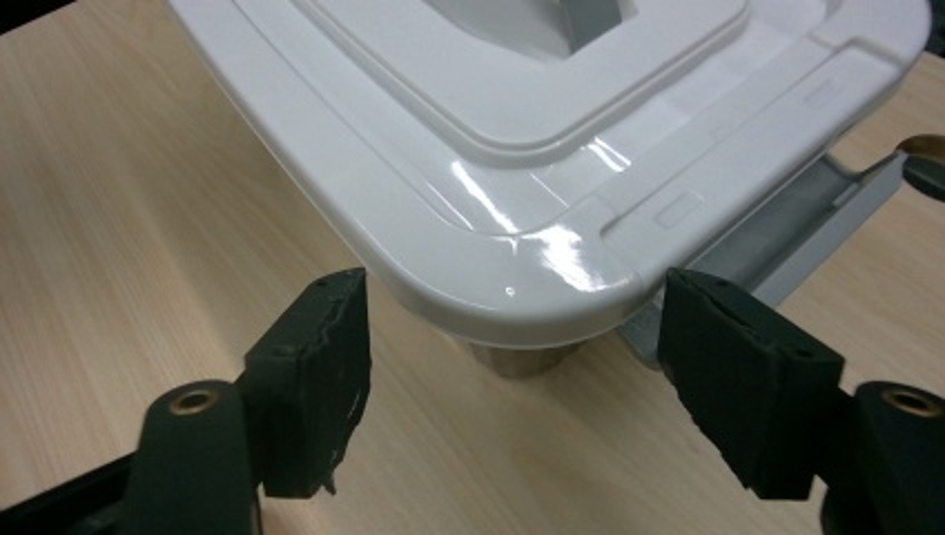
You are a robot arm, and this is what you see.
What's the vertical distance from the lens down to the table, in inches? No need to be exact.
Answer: 9
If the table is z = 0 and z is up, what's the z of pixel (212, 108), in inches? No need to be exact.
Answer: 0
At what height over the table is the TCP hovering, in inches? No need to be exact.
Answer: 5
